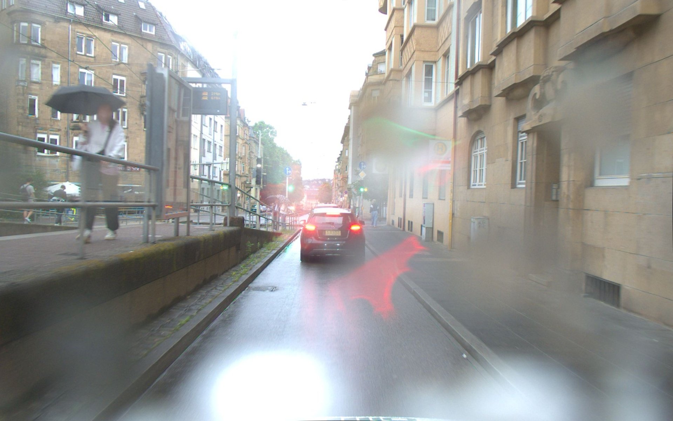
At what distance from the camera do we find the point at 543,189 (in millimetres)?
11359

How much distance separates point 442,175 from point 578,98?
12638 mm

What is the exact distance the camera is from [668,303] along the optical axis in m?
7.25

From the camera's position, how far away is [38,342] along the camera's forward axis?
3.90 m

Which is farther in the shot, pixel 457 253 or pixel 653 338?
pixel 457 253

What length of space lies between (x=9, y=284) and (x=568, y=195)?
8784mm

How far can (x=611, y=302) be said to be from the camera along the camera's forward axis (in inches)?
343

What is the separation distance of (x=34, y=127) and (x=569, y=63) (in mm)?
56765

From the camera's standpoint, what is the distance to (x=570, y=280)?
9.63 meters

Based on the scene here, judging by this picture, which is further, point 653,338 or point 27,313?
point 653,338

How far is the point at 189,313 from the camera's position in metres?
7.21

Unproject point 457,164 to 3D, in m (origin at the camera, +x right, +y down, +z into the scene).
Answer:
(3.94, -1.39, 19.32)

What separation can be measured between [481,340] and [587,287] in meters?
4.28

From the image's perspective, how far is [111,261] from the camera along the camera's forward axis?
503 centimetres

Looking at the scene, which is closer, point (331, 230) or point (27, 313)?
point (27, 313)

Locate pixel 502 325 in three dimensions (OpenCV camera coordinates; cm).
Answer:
(198, 139, 698)

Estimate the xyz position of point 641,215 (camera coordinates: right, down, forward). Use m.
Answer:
(4.20, 0.11, 7.92)

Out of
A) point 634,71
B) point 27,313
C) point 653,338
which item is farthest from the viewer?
point 634,71

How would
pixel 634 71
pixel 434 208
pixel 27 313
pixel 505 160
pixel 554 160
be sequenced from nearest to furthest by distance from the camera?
pixel 27 313 → pixel 634 71 → pixel 554 160 → pixel 505 160 → pixel 434 208

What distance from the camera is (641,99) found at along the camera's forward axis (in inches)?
313

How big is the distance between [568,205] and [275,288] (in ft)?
19.1

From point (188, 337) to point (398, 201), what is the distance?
1175 inches

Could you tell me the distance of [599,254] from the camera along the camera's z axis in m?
9.10
